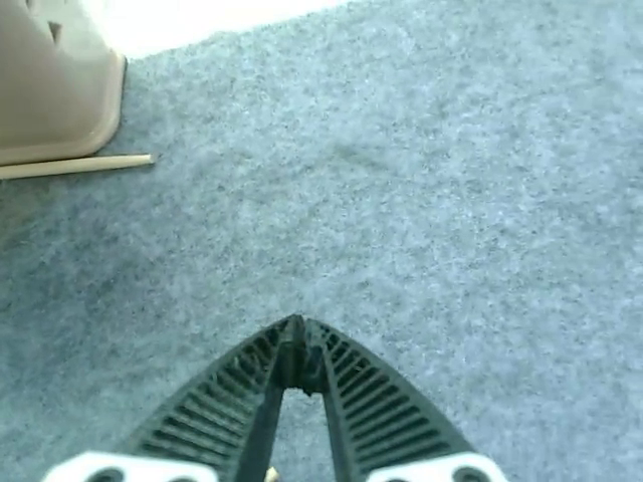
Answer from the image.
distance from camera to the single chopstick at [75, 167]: 19.9 centimeters.
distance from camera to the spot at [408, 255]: 17.8 centimeters.
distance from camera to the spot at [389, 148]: 19.9 centimeters.
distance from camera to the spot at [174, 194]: 19.4 centimeters.
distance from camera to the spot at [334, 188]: 19.2 centimeters.
